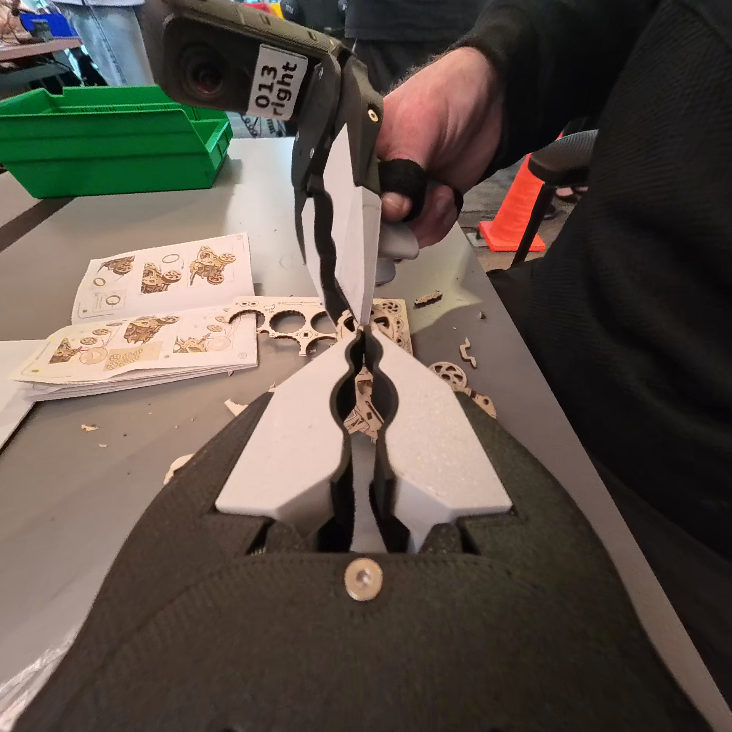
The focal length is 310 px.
Between pixel [40, 56] and pixel [682, 449], which is nearer the lens? Reply in plain English.
Pixel [682, 449] is nearer the lens.

Pixel [541, 268] from pixel [308, 402], distance? Reply in plain English.
Close to 27.6 cm.

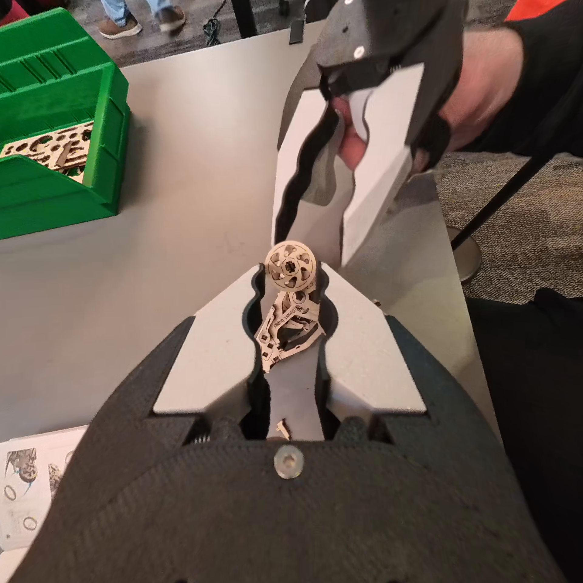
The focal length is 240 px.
Between pixel [330, 345] and pixel [449, 128], which is nearer the lens? Reply in plain English.
Pixel [330, 345] is nearer the lens.

Pixel [334, 335] from pixel [5, 479], distance? Reply in plain English.
Close to 32.2 cm.

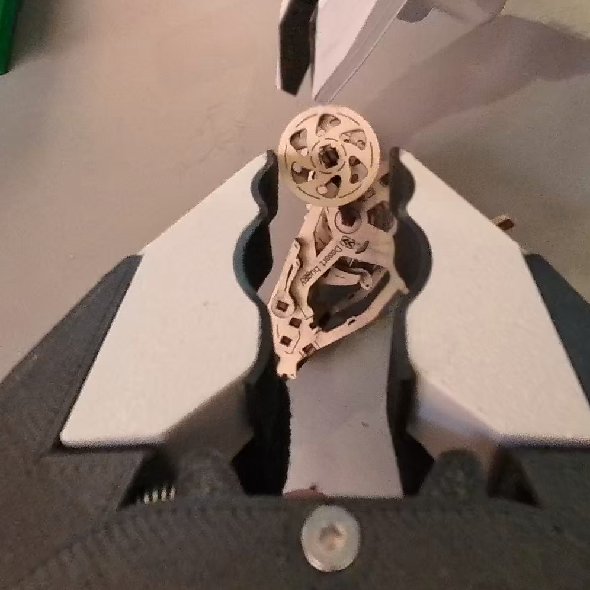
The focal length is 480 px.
Between pixel [350, 520] and pixel [483, 201], which is nearer the lens? Reply in plain English.
Pixel [350, 520] is nearer the lens.

Pixel [350, 520] from pixel [567, 45], distance? Reply in plain English.
Close to 24.6 cm.

